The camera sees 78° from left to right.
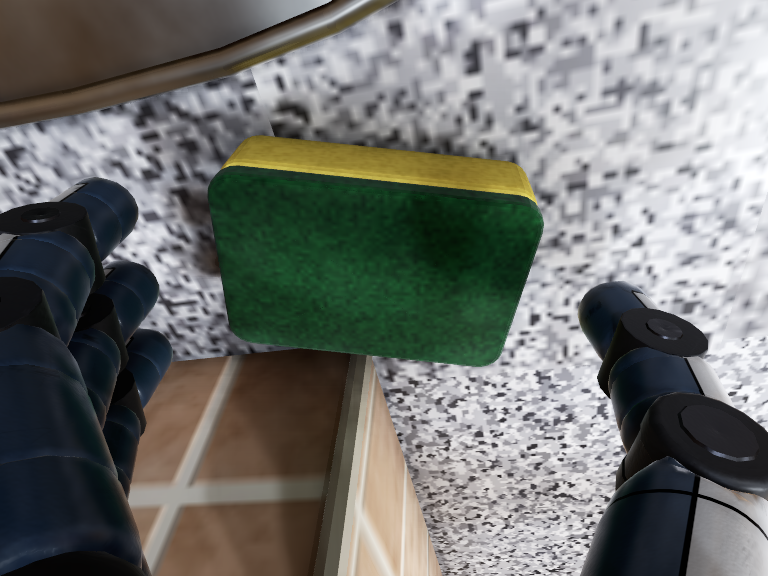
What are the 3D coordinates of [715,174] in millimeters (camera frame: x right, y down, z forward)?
(105, -36, 150)

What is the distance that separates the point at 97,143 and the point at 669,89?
0.180 meters

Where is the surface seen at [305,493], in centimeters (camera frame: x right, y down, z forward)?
(-2.6, 6.8, 15.6)

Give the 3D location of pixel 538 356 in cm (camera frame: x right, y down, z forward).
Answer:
(6.7, 3.0, 20.6)

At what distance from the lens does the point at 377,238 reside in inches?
5.35

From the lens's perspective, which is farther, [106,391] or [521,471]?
[521,471]

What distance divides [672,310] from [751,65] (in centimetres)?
9.0

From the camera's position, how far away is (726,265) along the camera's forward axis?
17.1 cm

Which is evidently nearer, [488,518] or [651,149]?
[651,149]

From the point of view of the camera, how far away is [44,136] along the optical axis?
15.8 cm

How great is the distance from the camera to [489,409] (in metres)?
0.230

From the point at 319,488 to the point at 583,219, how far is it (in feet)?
0.419

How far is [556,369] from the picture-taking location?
8.26 inches

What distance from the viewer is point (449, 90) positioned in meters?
0.140

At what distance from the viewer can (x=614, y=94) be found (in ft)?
0.451

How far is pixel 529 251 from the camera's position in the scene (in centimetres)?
13.5

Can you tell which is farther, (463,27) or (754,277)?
(754,277)

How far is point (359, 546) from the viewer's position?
0.160 metres

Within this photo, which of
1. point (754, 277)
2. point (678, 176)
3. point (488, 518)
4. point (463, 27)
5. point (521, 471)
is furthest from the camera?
point (488, 518)

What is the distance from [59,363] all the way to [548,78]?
5.36 inches

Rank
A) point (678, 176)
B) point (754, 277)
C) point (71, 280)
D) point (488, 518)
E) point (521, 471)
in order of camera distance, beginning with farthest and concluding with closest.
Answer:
point (488, 518) → point (521, 471) → point (754, 277) → point (678, 176) → point (71, 280)

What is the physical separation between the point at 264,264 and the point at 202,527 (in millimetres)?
89

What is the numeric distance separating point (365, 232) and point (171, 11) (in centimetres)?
8.1
